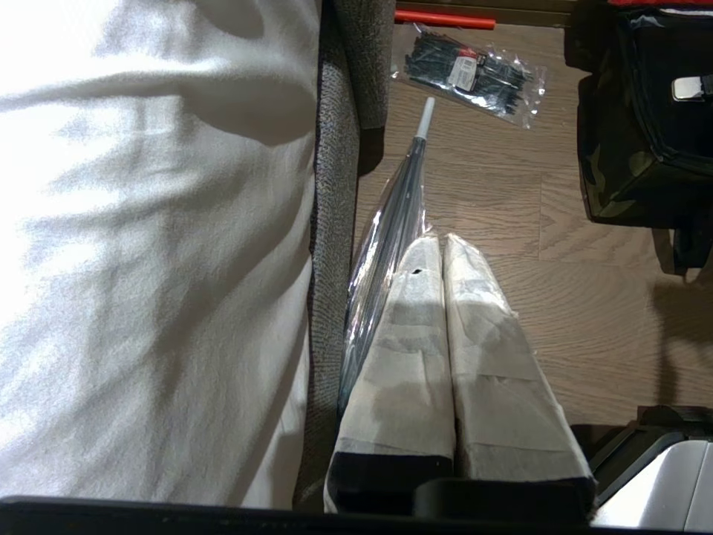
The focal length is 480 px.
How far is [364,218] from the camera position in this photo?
66.5 cm

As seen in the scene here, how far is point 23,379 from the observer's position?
145 millimetres

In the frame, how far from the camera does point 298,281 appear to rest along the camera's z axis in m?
0.299

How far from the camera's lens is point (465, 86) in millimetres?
689

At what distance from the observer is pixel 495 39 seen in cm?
69.6

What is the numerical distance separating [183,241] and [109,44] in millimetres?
70

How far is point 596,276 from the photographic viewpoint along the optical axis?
2.117 feet

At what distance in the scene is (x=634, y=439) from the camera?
438 mm

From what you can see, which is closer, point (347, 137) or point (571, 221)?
point (347, 137)

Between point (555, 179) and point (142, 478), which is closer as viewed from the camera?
point (142, 478)

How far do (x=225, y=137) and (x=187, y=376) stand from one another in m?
0.099

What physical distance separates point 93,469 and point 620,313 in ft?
2.142

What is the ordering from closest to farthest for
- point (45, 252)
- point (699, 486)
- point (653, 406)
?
point (45, 252)
point (699, 486)
point (653, 406)

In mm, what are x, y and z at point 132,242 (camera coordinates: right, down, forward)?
(-76, -8, 171)

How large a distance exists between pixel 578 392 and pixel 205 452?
0.553m

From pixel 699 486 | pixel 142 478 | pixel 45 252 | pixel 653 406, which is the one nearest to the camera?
pixel 45 252

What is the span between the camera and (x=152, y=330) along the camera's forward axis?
181mm

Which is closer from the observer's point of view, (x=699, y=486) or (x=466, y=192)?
(x=699, y=486)

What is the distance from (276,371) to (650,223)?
59.6 centimetres

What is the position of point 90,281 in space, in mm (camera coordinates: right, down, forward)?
(-84, 4, 159)

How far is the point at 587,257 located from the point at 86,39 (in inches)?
25.28

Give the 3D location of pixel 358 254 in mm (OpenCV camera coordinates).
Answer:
(3, -17, 641)

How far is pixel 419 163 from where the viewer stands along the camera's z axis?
0.664 meters
